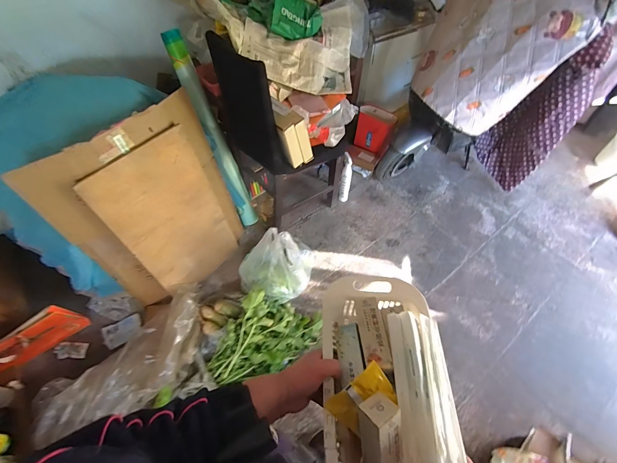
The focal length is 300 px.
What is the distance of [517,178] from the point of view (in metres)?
1.822

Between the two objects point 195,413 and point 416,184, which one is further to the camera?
point 416,184

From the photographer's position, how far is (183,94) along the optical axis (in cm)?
116.1

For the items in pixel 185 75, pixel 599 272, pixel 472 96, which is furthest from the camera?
pixel 599 272

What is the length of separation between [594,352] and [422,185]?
4.057 ft

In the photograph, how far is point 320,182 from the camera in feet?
6.598

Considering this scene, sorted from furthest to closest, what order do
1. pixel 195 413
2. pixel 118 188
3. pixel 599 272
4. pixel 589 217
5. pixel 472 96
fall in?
pixel 589 217 > pixel 599 272 > pixel 472 96 > pixel 118 188 > pixel 195 413

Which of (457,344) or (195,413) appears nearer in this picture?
(195,413)

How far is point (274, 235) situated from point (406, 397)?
913 millimetres

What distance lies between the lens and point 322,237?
5.757 feet

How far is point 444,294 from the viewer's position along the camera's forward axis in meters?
1.572

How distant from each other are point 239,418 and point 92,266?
1151 mm

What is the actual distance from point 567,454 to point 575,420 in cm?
30.1

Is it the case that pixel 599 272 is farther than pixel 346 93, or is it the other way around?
pixel 599 272

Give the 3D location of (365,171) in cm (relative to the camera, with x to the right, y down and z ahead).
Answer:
(39.7, -41.8, 205.6)

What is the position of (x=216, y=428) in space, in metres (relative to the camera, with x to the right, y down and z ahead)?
(-0.113, 0.243, 0.365)

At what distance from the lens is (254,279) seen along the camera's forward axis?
56.21 inches

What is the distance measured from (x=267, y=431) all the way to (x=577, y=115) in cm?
197.0

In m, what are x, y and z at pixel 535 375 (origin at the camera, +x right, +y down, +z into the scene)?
(1.033, 0.657, 1.353)

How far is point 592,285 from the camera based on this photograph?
163.5cm

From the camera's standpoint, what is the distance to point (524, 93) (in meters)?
1.398

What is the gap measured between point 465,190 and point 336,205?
2.948 ft

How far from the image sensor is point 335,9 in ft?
5.101
